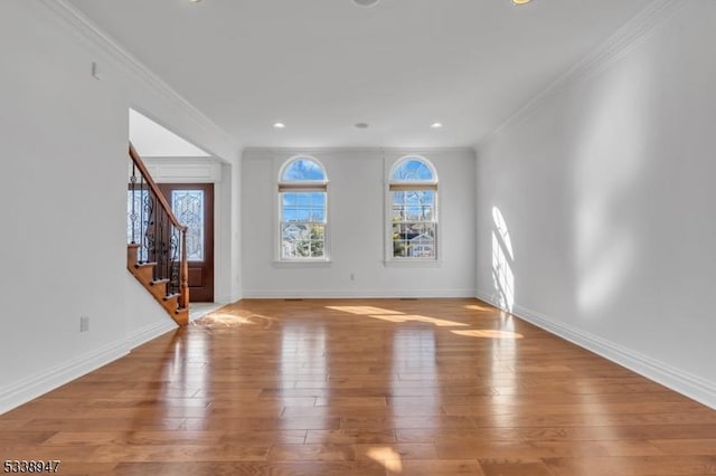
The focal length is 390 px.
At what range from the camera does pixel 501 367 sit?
304 centimetres

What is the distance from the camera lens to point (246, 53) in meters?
3.40

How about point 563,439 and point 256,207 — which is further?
point 256,207

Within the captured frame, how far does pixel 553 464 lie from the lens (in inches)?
66.2

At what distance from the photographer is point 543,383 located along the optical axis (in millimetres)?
2662

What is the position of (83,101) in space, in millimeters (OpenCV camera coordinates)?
(-2102, -1049, 2969)

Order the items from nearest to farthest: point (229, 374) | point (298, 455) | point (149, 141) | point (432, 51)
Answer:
point (298, 455), point (229, 374), point (432, 51), point (149, 141)

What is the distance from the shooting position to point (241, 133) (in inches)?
234

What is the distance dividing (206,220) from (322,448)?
5.39 metres

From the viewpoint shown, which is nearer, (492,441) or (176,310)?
(492,441)

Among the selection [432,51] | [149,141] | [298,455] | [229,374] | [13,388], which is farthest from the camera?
[149,141]

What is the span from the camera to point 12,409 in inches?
88.6

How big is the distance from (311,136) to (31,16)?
392cm

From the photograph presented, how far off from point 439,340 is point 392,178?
3844 mm

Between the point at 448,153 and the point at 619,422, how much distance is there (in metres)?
5.58

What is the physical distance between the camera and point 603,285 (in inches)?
131

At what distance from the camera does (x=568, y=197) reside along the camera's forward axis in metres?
3.90

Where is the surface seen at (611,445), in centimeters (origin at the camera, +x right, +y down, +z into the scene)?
(121, 99, 185)

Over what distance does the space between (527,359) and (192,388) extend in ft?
8.55

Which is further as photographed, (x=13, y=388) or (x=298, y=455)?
(x=13, y=388)

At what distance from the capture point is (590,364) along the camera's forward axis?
309cm

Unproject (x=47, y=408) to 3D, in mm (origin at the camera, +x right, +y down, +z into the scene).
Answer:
(-1827, 1004, 2283)

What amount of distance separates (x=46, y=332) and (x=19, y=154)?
1.15m
